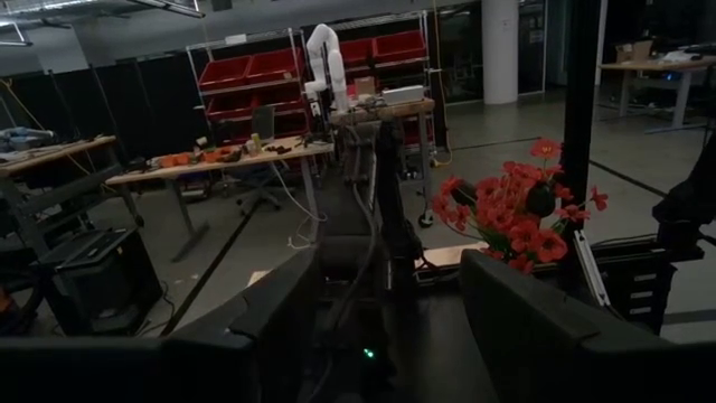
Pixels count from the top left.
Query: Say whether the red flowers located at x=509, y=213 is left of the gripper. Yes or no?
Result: no
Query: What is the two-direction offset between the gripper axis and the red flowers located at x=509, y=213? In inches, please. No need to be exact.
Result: 6 to the right / 4 down
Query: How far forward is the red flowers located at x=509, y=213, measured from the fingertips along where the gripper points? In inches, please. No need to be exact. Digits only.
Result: 12
